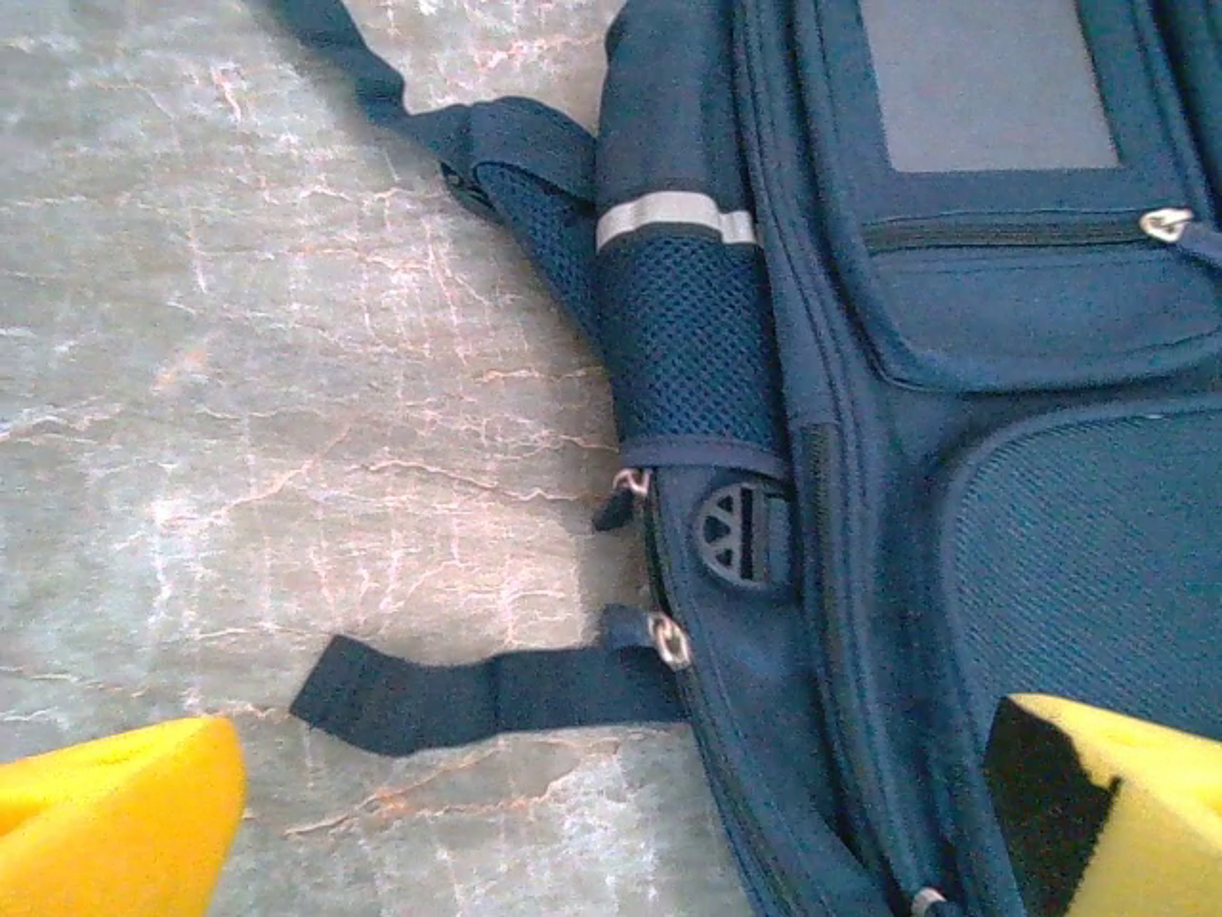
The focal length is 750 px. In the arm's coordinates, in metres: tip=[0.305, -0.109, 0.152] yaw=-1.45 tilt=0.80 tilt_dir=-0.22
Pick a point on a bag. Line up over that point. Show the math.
Bag: pixel (816, 262)
Going straight down, the gripper lands at: (464, 709)
Gap right in the picture ≈ 0.082 m
Gap up in the picture ≈ 0.119 m
Picture right, in the arm's axes = (cos(yaw), sin(yaw)) = (cos(-1.45), sin(-1.45)) = (0.121, -0.993)
Picture up, in the arm's axes = (-sin(yaw), cos(yaw)) = (0.993, 0.121)
Move = gap right · picture right + gap up · picture up = 0.082 · (0.121, -0.993) + 0.119 · (0.993, 0.121) = (0.128, -0.067) m
Goal = tip + move = (0.305, -0.109) + (0.128, -0.067) = (0.433, -0.176) m
Distance to move = √(0.128² + (-0.067)²) = 0.144 m
Lined up before the move (within 0.02 m)? 0.144 ≥ 0.02, so no
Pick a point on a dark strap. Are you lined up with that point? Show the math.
Dark strap: pixel (388, 705)
Going straight down, the gripper lands at: (464, 709)
Gap right in the picture ≈ -0.022 m
Gap up in the picture ≈ 0.002 m
Picture right, in the arm's axes = (cos(yaw), sin(yaw)) = (cos(-1.45), sin(-1.45)) = (0.121, -0.993)
Picture up, in the arm's axes = (-sin(yaw), cos(yaw)) = (0.993, 0.121)
Move = gap right · picture right + gap up · picture up = -0.022 · (0.121, -0.993) + 0.002 · (0.993, 0.121) = (-0.001, 0.022) m
Goal = tip + move = (0.305, -0.109) + (-0.001, 0.022) = (0.304, -0.087) m
Distance to move = √((-0.001)² + 0.022²) = 0.022 m
Lined up (within 0.02 m)? 0.022 ≥ 0.02, so no
